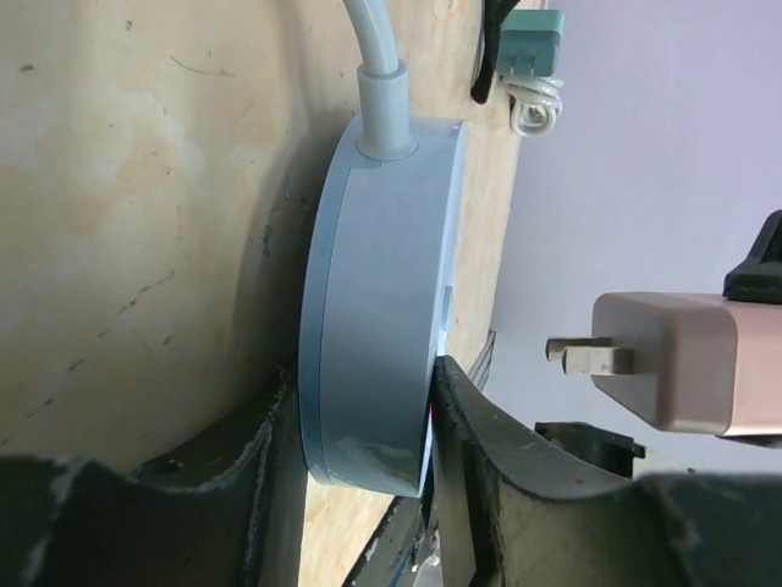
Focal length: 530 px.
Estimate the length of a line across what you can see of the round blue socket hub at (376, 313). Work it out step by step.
True size ≈ 7.9 cm
Endpoints: (362, 487), (389, 162)
Size in pixels = sqrt((389 - 362)^2 + (487 - 162)^2) = 326 px
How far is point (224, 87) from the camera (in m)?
0.100
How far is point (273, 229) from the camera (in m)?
0.126
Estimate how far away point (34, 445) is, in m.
0.075
